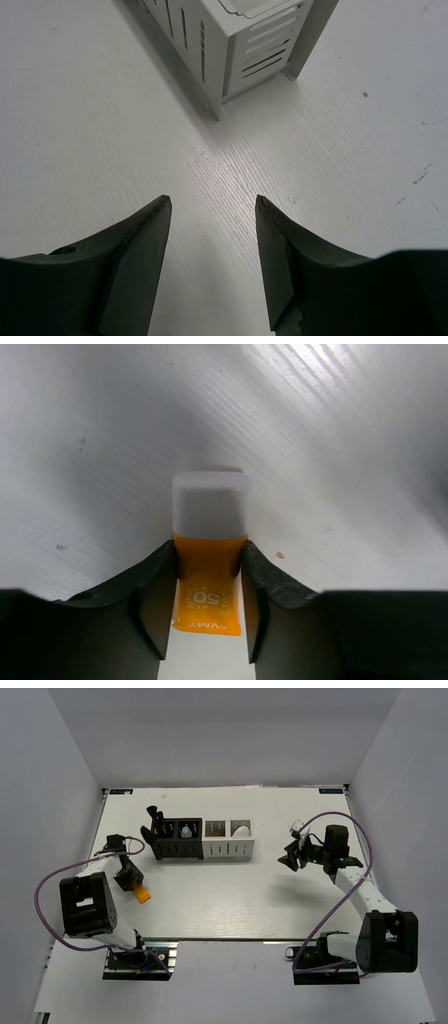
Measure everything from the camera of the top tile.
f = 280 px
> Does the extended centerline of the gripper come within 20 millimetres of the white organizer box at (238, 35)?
No.
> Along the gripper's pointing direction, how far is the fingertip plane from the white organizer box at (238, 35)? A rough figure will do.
11 centimetres.
